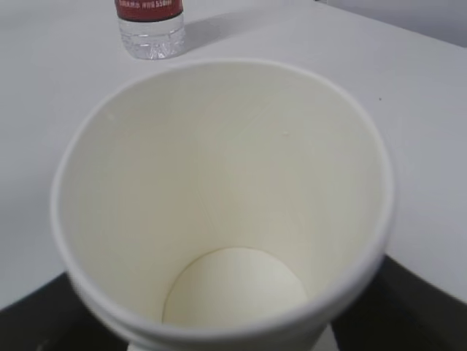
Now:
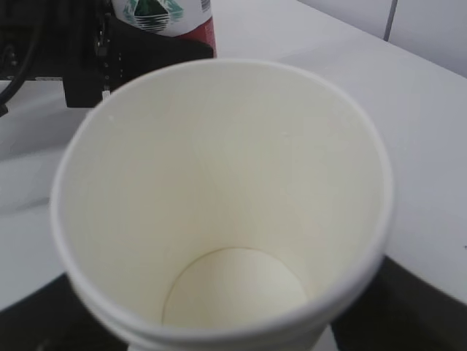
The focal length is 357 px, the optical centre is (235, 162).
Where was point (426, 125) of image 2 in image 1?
[347, 46]
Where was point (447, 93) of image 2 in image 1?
[362, 29]
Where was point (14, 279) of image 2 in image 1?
[21, 144]
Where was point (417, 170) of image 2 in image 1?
[341, 69]
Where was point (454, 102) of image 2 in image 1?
[367, 34]
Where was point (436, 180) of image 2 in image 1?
[355, 73]
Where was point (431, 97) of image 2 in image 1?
[351, 32]
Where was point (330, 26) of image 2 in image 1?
out of view
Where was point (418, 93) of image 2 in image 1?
[341, 30]
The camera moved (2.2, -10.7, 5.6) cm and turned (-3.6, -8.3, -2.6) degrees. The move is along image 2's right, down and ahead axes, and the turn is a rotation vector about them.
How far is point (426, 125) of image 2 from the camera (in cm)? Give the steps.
Match in image 1: (347, 46)
Lens distortion: small
Corrected for the turn = (347, 46) rotated by (3.6, 8.3, 2.6) degrees = (417, 20)
Shift in y = 20 − 125 = -105 px
Pixels from centre = 20 − 162 = -142 px
Depth = (focal length × move down − pixels from centre × move ahead) / shift = (357 × (-10.7) − (-142) × 5.6) / (-105) = (-3819.9 − (-795.2)) / (-105) = -3024.7 / (-105) = 28.8 cm
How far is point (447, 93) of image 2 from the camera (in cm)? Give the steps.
Match in image 1: (362, 29)
Lens distortion: small
Corrected for the turn = (362, 29) rotated by (3.6, 8.3, 2.6) degrees = (436, 0)
Shift in y = 0 − 93 = -93 px
Pixels from centre = 0 − 162 = -162 px
Depth = (focal length × move down − pixels from centre × move ahead) / shift = (357 × (-10.7) − (-162) × 5.6) / (-93) = (-3819.9 − (-907.2)) / (-93) = -2912.7 / (-93) = 31.3 cm
